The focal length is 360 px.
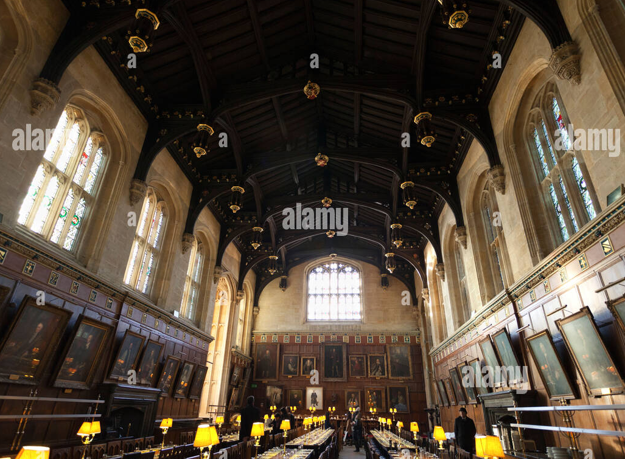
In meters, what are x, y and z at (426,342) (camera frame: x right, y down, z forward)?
(6.34, 6.30, 19.77)

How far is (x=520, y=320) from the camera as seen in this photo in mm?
8530

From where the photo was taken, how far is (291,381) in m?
20.6

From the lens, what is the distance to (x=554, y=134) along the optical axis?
25.7ft

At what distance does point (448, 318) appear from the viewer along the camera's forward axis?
15.2m

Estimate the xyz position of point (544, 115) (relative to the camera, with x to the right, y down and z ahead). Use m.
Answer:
(5.14, -2.50, 8.13)

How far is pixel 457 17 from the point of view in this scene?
6492 millimetres

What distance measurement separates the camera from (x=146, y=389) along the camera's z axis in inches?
388

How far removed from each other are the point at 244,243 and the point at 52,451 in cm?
1415

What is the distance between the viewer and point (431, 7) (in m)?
8.50

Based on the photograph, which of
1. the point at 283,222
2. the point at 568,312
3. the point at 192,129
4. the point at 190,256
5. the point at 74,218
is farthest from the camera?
the point at 283,222

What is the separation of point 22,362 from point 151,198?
20.6 ft

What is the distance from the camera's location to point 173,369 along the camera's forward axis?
1178cm

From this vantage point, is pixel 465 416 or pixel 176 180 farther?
pixel 176 180

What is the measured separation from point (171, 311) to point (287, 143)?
26.0 feet

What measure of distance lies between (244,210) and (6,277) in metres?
11.1

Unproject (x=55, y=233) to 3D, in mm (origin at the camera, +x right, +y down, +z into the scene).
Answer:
(-5687, 110, 8073)

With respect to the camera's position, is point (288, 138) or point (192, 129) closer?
point (192, 129)

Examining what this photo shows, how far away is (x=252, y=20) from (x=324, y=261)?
15.7 m

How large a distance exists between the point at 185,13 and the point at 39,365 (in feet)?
27.4

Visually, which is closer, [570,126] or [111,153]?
[570,126]

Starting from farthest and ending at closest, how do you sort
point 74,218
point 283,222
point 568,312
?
point 283,222 > point 74,218 > point 568,312

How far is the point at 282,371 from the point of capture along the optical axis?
68.3ft
